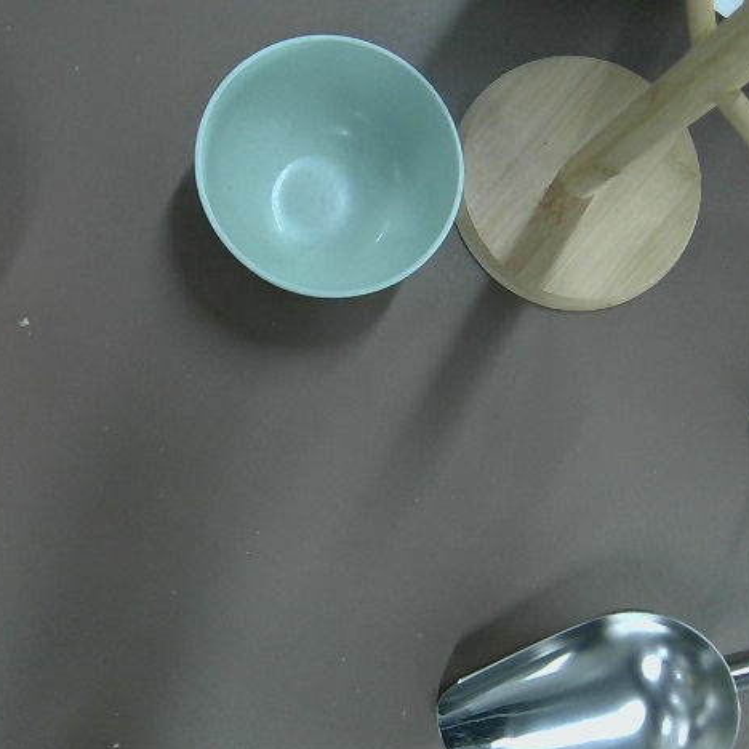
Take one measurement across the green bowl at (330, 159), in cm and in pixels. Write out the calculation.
True span ≈ 13.2 cm
Opposite edges: (196, 166), (461, 166)
Span in pixels = 461 - 196 = 265 px
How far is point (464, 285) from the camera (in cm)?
42.5
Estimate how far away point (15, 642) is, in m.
0.385
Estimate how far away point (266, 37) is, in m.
0.427
